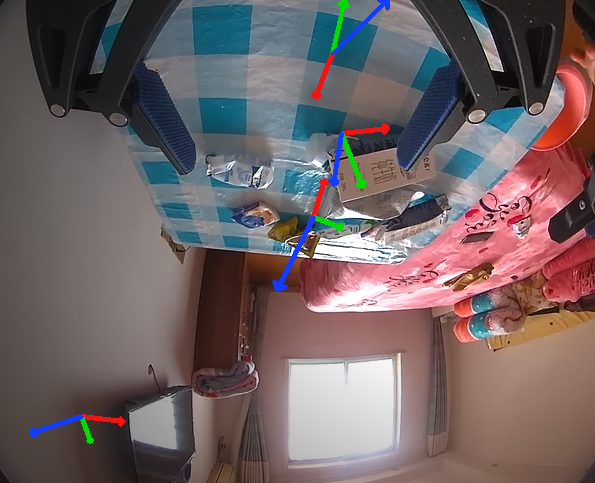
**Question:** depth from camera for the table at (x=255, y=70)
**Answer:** The table at (x=255, y=70) has a depth from the camera of 207 millimeters.

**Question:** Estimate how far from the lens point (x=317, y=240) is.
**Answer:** Point (x=317, y=240) lies at roughly 505 millimeters from the camera.

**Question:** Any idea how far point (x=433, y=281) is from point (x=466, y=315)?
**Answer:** distance from point (x=433, y=281) to point (x=466, y=315) is roughly 1218 millimeters

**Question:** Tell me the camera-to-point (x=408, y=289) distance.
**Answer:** In this image, the depth of point (x=408, y=289) is roughly 1330 millimeters.

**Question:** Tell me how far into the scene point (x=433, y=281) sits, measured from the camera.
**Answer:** Point (x=433, y=281) sits 1201 millimeters from the camera.

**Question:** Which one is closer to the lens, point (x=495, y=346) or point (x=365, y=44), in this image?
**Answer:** Between point (x=495, y=346) and point (x=365, y=44), the one that comes first in depth is point (x=365, y=44).

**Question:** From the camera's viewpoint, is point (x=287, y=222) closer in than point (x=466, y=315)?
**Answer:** yes

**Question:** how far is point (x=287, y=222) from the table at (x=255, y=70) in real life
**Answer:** The direct distance between the table at (x=255, y=70) and point (x=287, y=222) works out to 292 millimeters.

